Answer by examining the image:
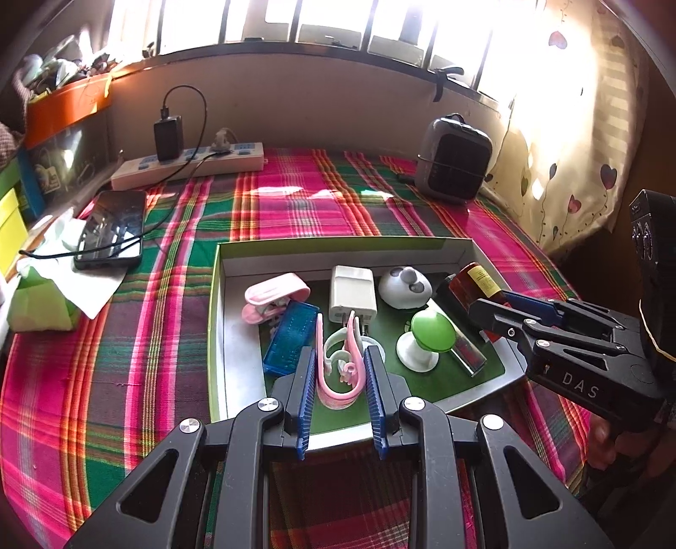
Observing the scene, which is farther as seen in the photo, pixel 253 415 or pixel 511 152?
pixel 511 152

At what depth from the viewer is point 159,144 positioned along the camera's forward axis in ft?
0.92

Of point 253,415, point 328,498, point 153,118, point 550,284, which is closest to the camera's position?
point 253,415

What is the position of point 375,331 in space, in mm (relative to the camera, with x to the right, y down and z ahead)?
(28, 33, 191)

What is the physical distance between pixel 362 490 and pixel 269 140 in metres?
0.56

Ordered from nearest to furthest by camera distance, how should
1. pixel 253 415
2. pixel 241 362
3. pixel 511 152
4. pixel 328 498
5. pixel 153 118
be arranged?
1. pixel 253 415
2. pixel 328 498
3. pixel 241 362
4. pixel 153 118
5. pixel 511 152

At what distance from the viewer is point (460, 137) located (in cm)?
31.0

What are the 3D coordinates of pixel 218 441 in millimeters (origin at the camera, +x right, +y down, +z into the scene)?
(-36, 47, 63)

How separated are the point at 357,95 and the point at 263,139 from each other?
0.21 metres

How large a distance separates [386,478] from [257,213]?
269 millimetres

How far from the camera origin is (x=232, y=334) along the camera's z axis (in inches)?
6.57

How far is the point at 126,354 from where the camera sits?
0.14 m

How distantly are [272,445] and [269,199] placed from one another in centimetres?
28.0

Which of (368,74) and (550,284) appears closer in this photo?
(550,284)

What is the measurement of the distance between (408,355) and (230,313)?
0.432 ft

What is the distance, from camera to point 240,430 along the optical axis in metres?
0.06

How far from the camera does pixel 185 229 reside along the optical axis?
0.759 feet

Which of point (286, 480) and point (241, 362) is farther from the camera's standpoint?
point (241, 362)

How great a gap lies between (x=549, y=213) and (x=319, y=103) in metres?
0.58

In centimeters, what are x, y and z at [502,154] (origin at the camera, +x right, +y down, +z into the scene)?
(40.7, -32.7, 48.7)

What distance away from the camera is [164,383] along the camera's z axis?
13.4cm

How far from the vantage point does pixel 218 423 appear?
0.234 feet

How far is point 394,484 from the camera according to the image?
11.8cm
